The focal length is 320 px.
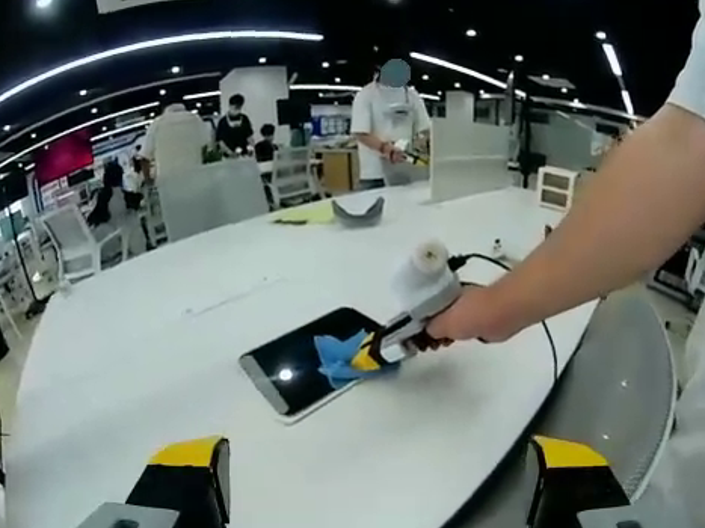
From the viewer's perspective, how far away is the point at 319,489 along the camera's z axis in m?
0.27

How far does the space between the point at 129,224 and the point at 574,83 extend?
696.7 cm

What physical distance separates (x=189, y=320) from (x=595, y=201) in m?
0.68

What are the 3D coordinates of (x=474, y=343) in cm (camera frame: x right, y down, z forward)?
(19.8, 12.5, 48.0)

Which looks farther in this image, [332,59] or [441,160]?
[332,59]

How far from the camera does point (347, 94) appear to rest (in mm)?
5665

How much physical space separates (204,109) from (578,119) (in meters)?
7.17

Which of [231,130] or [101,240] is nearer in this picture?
[101,240]

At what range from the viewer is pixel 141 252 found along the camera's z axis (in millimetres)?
2358

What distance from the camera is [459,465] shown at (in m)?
0.28

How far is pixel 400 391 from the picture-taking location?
1.311ft

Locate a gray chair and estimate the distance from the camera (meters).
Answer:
[594,415], 0.265 meters

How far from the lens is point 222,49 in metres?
4.13

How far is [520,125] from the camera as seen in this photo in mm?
2066

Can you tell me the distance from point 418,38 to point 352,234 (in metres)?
4.91

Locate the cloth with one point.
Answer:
[349,359]

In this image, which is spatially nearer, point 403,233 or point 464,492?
point 464,492

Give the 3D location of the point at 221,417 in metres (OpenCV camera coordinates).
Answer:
(-0.178, 0.197, 0.364)

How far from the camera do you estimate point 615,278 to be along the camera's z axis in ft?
0.68

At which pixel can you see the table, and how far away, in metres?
(171,368), 0.452 metres
